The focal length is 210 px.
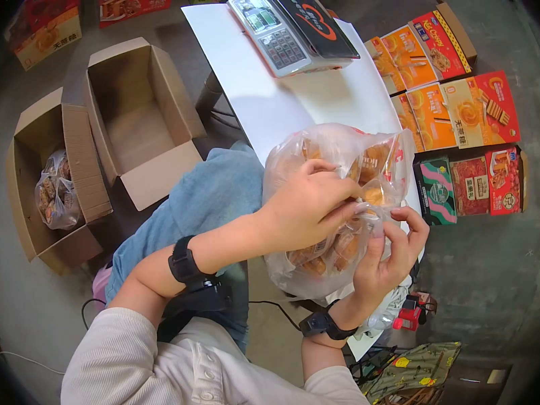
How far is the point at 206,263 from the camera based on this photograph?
221 mm

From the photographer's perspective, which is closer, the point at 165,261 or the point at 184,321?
the point at 165,261

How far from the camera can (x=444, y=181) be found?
39.96 inches

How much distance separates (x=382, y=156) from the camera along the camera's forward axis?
1.012ft

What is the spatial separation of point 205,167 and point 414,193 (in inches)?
46.86

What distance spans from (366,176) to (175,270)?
0.320 meters

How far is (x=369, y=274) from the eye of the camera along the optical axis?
0.630 ft

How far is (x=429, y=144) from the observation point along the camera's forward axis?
0.971 metres

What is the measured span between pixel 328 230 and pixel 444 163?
4.352 ft

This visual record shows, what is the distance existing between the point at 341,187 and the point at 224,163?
0.599 ft

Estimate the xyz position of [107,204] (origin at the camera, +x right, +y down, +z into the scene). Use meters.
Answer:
(-0.492, 0.008, 0.489)

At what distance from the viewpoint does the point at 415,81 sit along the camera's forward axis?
88.7 centimetres

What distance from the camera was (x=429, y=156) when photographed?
1.015 metres

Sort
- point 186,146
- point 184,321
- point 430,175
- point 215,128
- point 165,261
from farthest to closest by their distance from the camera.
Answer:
point 430,175
point 215,128
point 186,146
point 184,321
point 165,261

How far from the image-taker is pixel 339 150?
272 mm

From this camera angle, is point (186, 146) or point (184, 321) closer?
point (184, 321)

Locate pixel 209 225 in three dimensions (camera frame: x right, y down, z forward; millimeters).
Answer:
(-87, 33, 287)

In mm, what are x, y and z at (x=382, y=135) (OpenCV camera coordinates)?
(184, -108, 291)

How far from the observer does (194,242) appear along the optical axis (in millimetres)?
227

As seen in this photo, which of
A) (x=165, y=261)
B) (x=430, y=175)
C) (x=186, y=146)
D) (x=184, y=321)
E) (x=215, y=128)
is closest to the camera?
(x=165, y=261)

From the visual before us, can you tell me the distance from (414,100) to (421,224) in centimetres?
120.6

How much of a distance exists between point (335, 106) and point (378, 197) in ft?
1.397

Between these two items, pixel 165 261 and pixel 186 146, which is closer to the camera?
pixel 165 261
